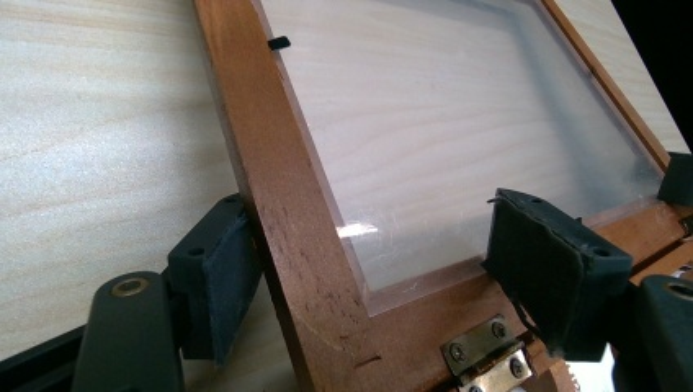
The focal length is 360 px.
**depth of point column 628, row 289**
Maybe 6.5 centimeters.

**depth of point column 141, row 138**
Maybe 10.9 centimeters.

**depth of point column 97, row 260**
Maybe 9.3 centimeters.

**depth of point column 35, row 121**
Maybe 9.6 centimeters.

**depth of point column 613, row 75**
Maybe 35.0 centimeters.

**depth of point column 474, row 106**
Maybe 20.7 centimeters.

